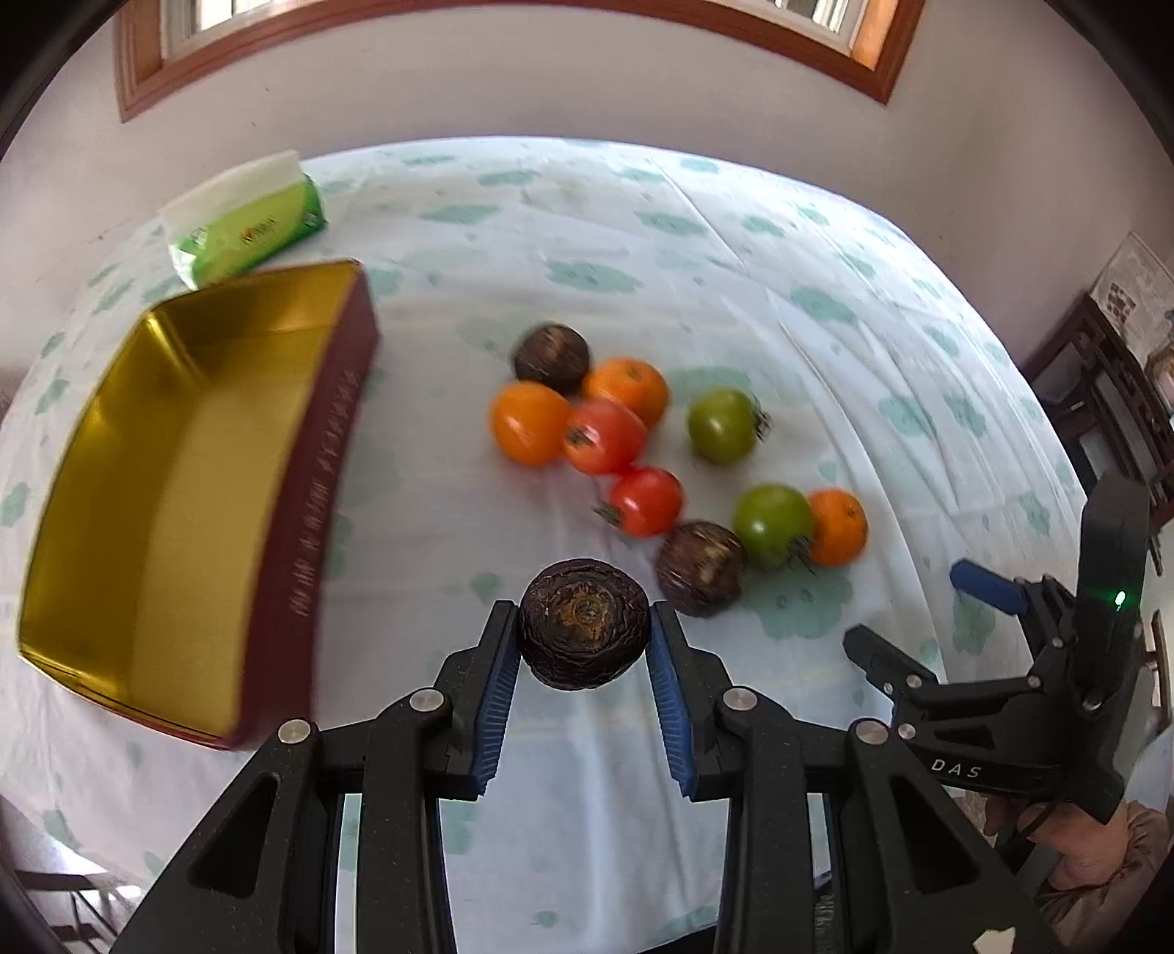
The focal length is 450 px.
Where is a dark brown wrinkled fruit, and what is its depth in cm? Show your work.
Location: (585, 614)
Edge pixels: (585, 558), (585, 688)
Span in pixels = 688 - 558 = 130 px
True span ~ 3.5 cm
Distance from the camera = focal length * true span / span in pixels = 450 * 3.5 / 130 = 12.1 cm
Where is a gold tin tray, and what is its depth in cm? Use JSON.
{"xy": [226, 654], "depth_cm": 14.1}
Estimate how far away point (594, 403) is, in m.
0.18
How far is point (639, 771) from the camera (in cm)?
14.7
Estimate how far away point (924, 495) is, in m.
0.23
